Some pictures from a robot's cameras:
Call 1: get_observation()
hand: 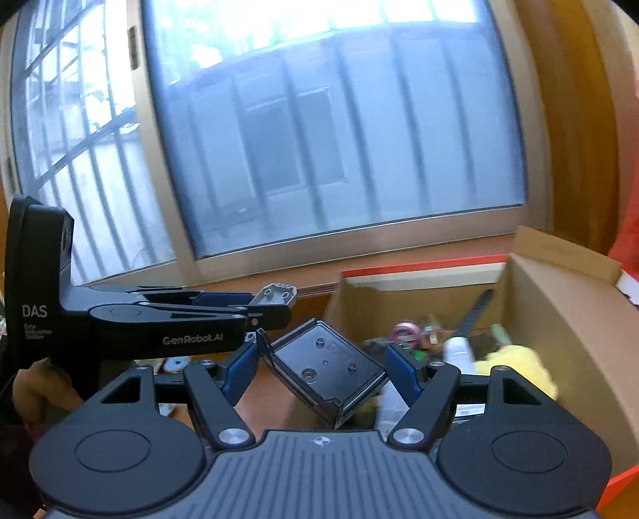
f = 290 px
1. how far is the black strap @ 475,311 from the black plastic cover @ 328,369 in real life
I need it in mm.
292
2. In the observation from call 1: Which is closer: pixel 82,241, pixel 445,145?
pixel 445,145
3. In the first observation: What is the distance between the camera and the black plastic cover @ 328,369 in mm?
130
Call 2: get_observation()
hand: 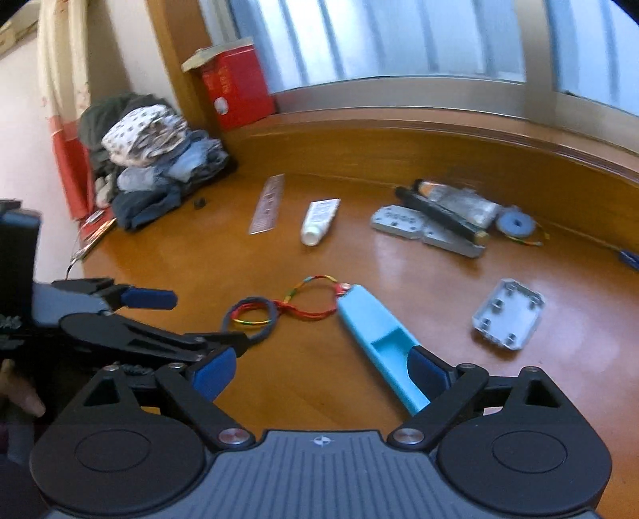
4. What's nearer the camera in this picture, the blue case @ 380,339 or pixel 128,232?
blue case @ 380,339
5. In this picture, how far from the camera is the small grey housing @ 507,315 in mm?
199
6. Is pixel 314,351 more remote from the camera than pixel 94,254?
no
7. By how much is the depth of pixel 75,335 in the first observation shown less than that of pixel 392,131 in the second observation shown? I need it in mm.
247
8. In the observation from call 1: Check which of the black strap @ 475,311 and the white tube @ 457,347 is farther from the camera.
black strap
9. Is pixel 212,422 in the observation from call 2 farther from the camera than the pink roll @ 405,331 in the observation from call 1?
no
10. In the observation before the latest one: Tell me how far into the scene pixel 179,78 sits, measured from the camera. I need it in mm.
449
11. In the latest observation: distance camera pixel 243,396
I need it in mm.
214
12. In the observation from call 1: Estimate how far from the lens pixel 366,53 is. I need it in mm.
416
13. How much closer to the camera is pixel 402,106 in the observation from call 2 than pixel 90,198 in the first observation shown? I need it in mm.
248
